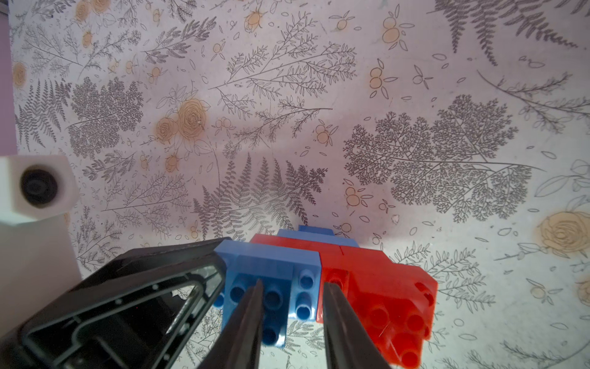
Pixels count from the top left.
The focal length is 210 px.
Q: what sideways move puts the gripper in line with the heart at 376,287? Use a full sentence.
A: Laterally, the heart at 376,287 lies away from the gripper tips by 3.7 cm right.
